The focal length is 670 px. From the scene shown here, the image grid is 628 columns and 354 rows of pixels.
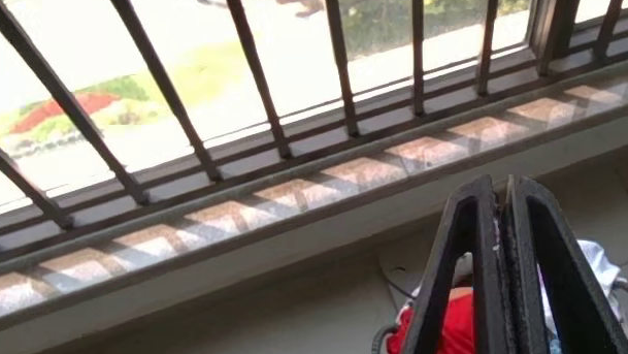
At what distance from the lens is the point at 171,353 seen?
1.53 m

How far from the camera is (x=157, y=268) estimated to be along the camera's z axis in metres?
1.33

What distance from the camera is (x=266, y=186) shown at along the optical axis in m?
1.38

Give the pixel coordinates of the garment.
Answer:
(454, 345)

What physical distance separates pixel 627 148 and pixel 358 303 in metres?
0.77

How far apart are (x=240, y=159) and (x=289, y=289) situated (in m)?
0.35

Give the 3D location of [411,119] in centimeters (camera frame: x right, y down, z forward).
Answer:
(20.7, -11.9, 138.2)

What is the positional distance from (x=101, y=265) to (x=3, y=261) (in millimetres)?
164

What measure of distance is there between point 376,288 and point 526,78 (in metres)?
0.58

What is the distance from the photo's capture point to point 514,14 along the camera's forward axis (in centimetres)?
140.9

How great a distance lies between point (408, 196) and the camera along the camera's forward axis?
142.9cm

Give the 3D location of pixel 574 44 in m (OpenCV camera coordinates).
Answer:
(0.586, -0.299, 1.445)

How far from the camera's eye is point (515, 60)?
1.45m

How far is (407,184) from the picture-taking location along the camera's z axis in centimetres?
138.7

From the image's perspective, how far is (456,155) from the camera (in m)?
1.39
